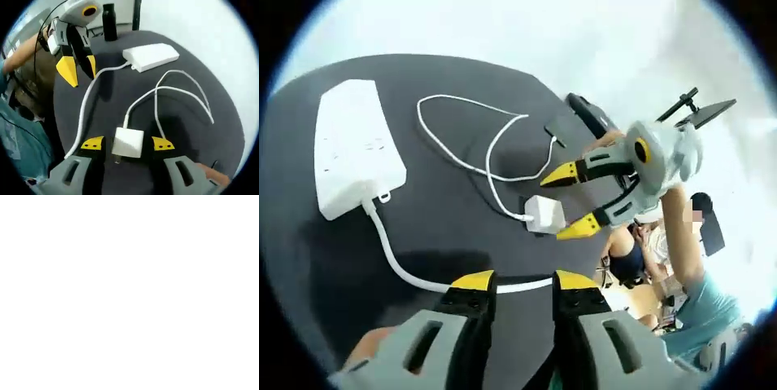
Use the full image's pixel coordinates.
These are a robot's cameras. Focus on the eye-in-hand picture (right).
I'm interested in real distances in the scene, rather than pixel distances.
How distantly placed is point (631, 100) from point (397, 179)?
2.557 m

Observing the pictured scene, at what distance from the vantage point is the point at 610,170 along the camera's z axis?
196 mm

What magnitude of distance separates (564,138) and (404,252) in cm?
46.6

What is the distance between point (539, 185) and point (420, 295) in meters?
0.236

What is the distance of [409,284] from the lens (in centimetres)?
11.6

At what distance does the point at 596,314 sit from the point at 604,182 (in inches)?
19.72

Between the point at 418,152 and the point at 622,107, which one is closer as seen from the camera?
the point at 418,152

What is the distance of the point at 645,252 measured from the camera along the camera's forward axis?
0.891 metres

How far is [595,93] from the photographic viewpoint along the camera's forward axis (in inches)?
52.77

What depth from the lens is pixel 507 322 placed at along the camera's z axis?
14.5cm

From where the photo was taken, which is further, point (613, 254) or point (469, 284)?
point (613, 254)

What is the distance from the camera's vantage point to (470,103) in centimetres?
30.3

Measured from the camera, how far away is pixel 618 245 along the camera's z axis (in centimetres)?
91.2

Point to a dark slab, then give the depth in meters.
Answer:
(563,130), 0.503 meters

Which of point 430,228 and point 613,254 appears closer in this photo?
point 430,228

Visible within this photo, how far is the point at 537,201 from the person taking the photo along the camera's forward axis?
218mm

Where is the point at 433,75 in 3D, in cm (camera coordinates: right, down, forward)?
(-19.2, -26.8, 28.5)

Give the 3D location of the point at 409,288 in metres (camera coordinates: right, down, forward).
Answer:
(-0.097, 0.082, 0.114)
